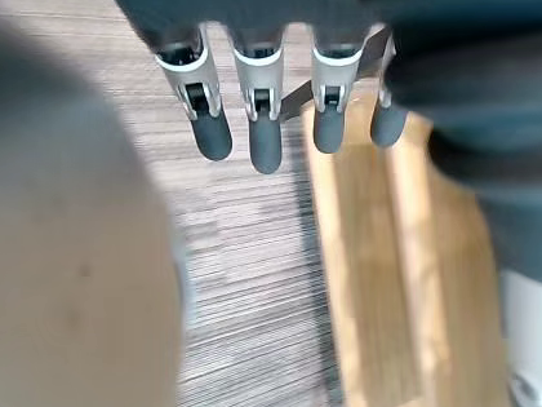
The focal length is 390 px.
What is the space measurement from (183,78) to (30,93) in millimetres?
41

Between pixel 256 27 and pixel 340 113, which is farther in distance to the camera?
pixel 340 113

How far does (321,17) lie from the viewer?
63 mm

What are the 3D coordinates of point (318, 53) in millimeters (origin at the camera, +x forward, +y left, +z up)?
(133, -16, 50)

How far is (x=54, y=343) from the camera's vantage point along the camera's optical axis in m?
0.088

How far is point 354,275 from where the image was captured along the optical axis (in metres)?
0.552

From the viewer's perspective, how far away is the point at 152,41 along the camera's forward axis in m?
0.094

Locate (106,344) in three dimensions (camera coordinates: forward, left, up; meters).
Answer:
(0.100, 0.043, -0.036)

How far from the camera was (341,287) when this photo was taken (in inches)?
21.53

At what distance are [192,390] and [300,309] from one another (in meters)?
0.204

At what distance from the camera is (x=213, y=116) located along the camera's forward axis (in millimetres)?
156

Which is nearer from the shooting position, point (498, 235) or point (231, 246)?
point (498, 235)

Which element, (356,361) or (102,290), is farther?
(356,361)

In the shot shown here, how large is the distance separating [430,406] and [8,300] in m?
0.420

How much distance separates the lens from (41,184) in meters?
0.097

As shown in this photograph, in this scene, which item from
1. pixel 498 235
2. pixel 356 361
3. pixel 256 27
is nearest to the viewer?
pixel 256 27

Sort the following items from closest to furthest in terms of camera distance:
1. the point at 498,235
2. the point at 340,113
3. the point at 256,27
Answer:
1. the point at 256,27
2. the point at 498,235
3. the point at 340,113

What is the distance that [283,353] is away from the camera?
0.615 m

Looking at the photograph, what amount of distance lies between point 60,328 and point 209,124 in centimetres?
9.4

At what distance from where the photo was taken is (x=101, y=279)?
10.3 cm

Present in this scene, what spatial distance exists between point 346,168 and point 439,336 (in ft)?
0.847

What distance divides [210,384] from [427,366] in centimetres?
31.8

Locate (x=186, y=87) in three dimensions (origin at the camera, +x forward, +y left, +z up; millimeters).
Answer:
(132, 28, 38)
